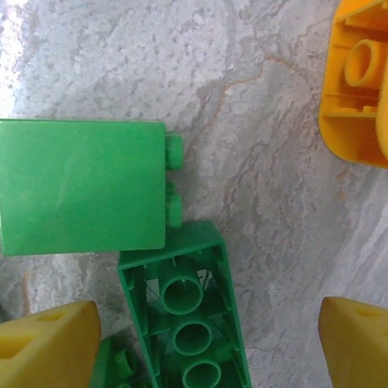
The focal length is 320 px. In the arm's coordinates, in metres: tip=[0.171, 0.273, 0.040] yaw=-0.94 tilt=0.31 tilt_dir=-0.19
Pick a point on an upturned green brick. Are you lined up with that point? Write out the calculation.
Upturned green brick: at (184, 314)
Going straight down, the gripper lands at: (205, 303)
Offset right in the picture ≈ -0.006 m
Offset up in the picture ≈ -0.005 m
Picture right, in the arm's axes = (cos(yaw), sin(yaw)) = (cos(-0.94), sin(-0.94)) = (0.590, -0.808)
Picture up, in the arm's axes = (-sin(yaw), cos(yaw)) = (0.808, 0.590)
Move = offset right × picture right + offset up × picture up = -0.006 × (0.590, -0.808) + (-0.005) × (0.808, 0.590) = (-0.008, 0.002) m
New position = tip + move = (0.171, 0.273) + (-0.008, 0.002) = (0.163, 0.275) m
Length of the move = √((-0.008)² + 0.002²) = 0.008 m
Lined up (within 0.02 m)? 0.008 < 0.02, so yes
